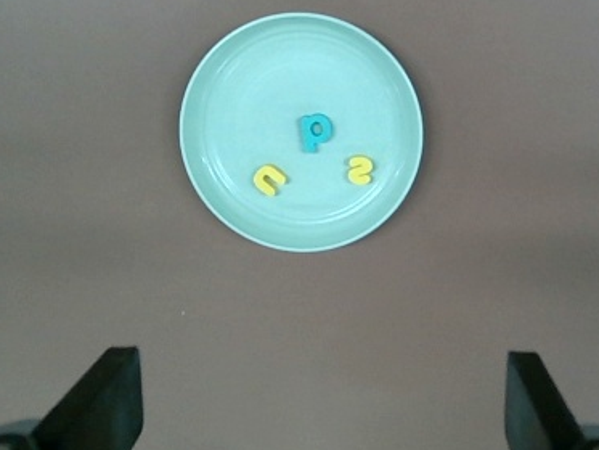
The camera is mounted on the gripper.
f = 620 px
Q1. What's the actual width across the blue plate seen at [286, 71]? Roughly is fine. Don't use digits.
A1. Twenty centimetres.

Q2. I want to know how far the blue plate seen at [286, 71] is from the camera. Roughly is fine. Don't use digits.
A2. Fifty-two centimetres.

